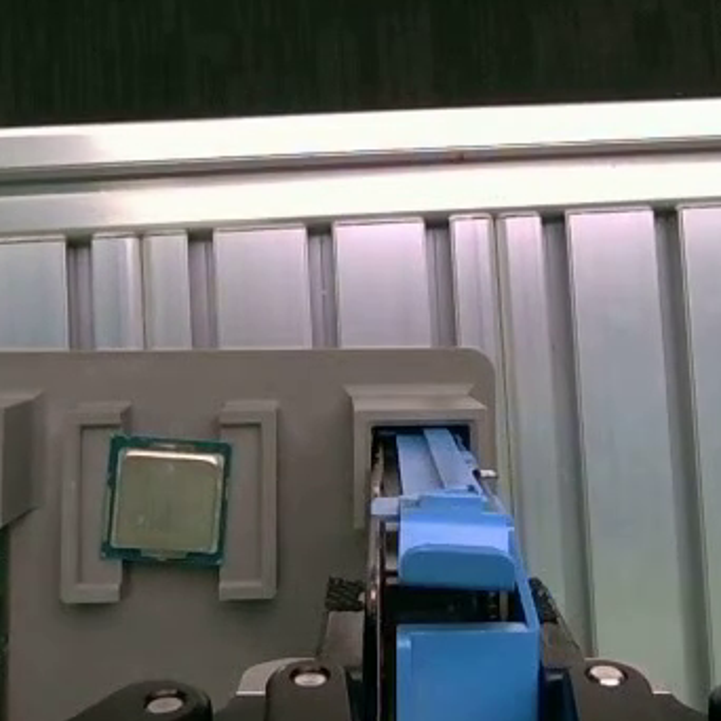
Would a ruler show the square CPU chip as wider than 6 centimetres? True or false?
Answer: false
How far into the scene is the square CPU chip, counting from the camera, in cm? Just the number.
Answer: 25.1
